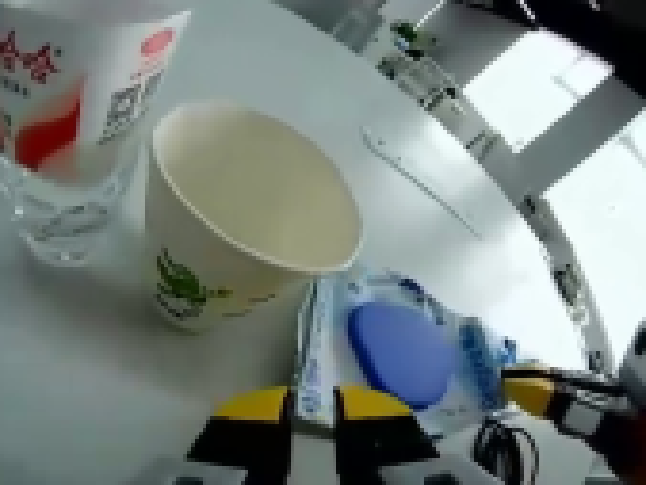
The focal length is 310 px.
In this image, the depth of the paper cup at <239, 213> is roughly 127 millimeters.
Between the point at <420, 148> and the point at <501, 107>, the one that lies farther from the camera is the point at <501, 107>.
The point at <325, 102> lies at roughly 378 millimeters from the camera.
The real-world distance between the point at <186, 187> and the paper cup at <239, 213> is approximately 27 millimeters.
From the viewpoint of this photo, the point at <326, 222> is 112 millimeters away.
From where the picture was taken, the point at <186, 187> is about 107 millimeters away.
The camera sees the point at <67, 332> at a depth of 88 millimeters.
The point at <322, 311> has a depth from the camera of 169 millimeters.
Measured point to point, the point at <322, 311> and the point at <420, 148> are 476 millimeters apart.
